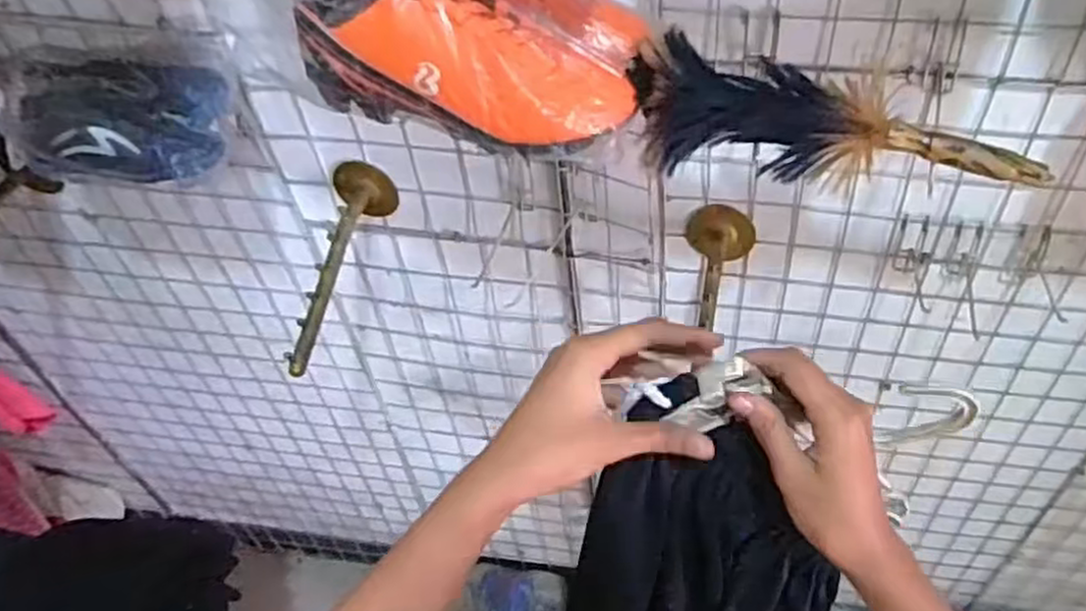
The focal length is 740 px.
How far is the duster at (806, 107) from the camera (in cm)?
56.1
